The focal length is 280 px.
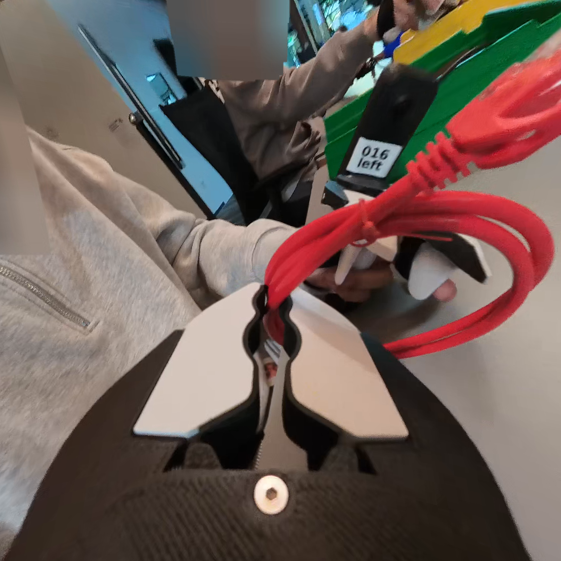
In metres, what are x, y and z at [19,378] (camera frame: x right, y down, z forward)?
(-0.200, 0.076, 0.202)

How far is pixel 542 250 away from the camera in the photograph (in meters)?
0.092

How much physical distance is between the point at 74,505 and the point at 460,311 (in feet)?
0.851

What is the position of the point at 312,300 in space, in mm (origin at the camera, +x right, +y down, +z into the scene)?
(12, 9, 114)

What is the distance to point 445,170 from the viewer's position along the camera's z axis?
0.078 m

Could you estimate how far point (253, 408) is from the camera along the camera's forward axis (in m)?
0.071

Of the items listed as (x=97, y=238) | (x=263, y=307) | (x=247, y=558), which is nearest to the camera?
(x=247, y=558)

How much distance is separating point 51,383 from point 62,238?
14.6 cm

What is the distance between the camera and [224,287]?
1.272 feet

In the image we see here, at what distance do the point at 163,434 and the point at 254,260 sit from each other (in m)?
0.305

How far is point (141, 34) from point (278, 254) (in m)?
5.618

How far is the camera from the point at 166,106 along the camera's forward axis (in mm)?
1068

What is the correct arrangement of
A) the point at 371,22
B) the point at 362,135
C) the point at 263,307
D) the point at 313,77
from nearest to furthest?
the point at 263,307, the point at 362,135, the point at 371,22, the point at 313,77

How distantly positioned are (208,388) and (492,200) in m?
0.098

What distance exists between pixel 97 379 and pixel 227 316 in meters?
0.221

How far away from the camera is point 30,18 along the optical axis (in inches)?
119.31

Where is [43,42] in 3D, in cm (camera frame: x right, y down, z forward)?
(-252.9, -249.4, 310.8)

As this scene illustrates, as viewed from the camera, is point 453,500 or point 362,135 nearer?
point 453,500

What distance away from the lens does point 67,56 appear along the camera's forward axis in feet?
10.479

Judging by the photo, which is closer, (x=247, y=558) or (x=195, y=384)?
(x=247, y=558)

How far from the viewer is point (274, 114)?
0.965 meters

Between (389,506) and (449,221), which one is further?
(449,221)

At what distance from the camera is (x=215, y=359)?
0.270ft
